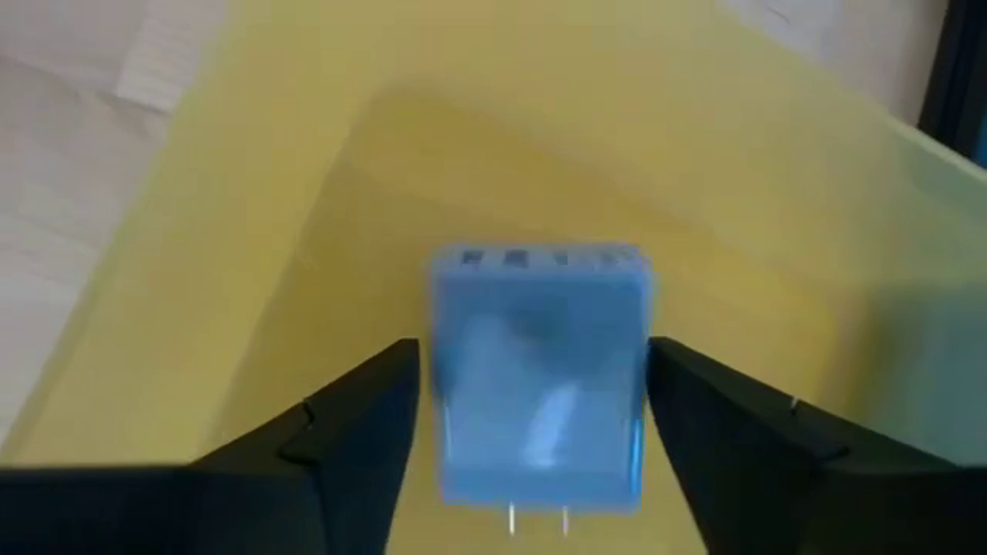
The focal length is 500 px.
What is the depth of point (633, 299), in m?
0.091
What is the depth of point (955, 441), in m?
0.169
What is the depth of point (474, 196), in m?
0.139
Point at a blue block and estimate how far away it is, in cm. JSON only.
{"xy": [537, 375], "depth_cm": 9.4}
